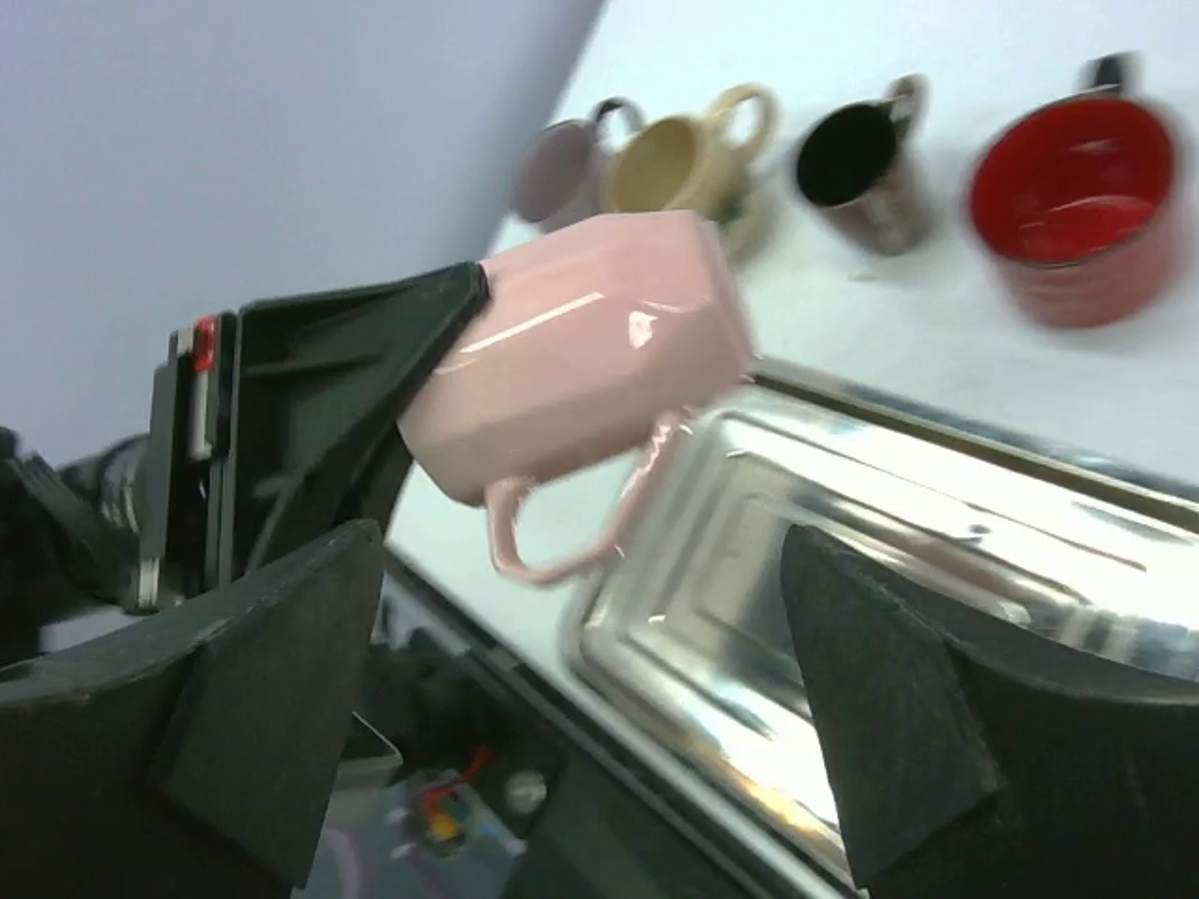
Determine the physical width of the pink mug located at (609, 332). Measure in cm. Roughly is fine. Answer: Around 7 centimeters.
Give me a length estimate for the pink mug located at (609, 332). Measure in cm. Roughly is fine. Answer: Around 12 centimeters.
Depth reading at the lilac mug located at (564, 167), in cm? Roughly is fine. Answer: Around 62 centimeters.
